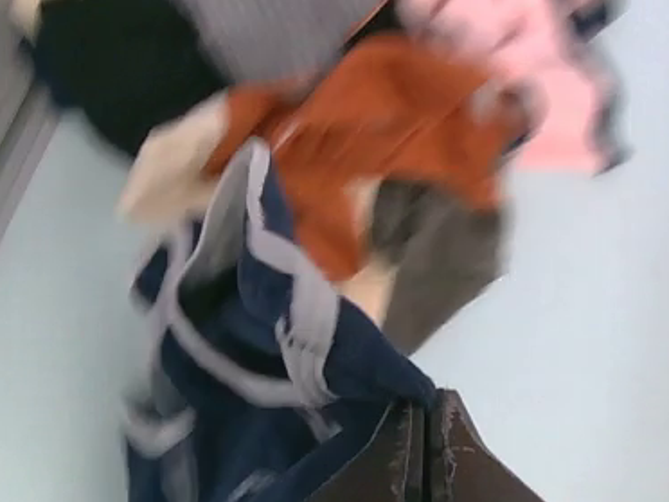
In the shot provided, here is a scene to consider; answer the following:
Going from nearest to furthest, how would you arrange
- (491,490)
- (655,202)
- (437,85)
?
(491,490)
(437,85)
(655,202)

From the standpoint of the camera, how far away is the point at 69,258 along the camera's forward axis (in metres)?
0.426

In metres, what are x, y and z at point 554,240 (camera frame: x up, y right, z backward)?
(0.008, 0.149, -0.465)

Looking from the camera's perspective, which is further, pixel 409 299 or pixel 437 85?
pixel 409 299

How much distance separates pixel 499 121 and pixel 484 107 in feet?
0.121

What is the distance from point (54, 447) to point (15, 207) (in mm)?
139

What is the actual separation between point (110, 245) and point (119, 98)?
83mm

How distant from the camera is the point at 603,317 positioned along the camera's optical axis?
1.489 feet

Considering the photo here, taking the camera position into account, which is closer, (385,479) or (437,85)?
(385,479)

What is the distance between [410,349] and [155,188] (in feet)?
0.569

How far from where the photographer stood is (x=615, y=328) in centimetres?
45.3

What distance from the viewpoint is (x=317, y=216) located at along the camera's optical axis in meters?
0.401

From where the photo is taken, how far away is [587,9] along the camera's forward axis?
502 millimetres

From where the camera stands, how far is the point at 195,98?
0.415 m

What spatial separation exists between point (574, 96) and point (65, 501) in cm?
39.8

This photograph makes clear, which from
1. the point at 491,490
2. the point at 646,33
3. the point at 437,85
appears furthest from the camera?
the point at 646,33

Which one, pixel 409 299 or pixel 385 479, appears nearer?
pixel 385 479

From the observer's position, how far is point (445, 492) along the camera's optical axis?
3.41 inches

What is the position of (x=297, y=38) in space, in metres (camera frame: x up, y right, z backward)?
(0.113, -0.018, -0.394)

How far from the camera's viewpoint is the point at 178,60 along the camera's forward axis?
0.412m

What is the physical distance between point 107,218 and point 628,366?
1.120 feet

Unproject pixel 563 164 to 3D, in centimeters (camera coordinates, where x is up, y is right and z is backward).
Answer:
(6.0, 15.8, -47.6)

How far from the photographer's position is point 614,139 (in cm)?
49.3
